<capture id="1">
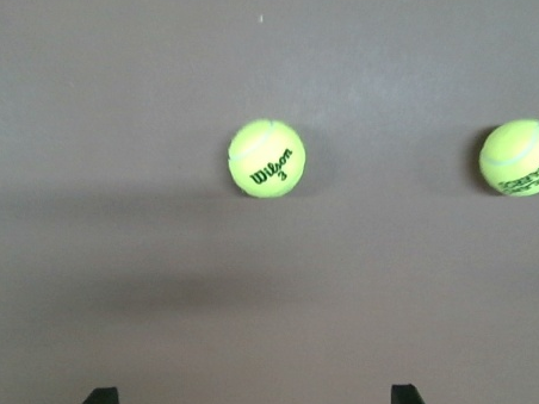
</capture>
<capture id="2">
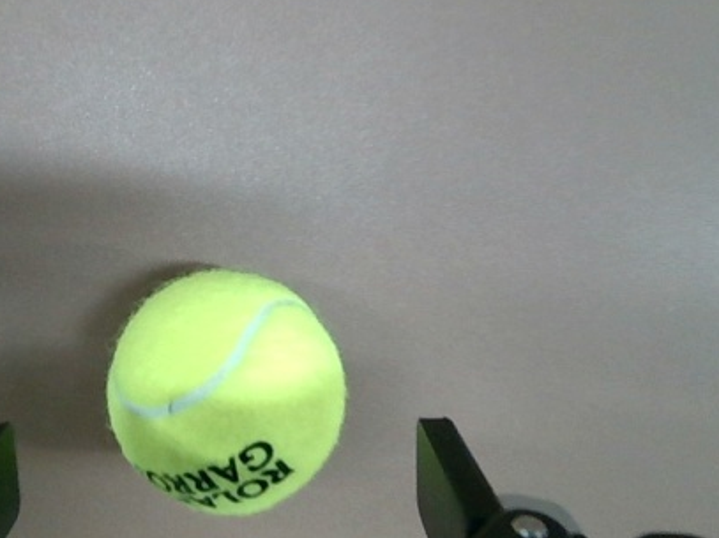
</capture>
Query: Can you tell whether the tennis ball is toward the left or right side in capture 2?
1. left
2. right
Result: 1. left
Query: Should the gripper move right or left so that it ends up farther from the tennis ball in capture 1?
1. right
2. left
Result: 2. left
